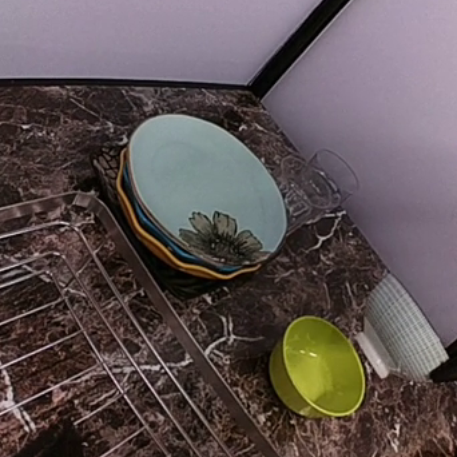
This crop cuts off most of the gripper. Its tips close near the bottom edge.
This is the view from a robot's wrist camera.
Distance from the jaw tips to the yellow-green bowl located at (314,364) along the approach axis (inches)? 12.2 inches
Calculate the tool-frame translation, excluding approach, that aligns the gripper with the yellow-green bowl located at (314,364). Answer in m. right 0.048 metres, down 0.267 metres
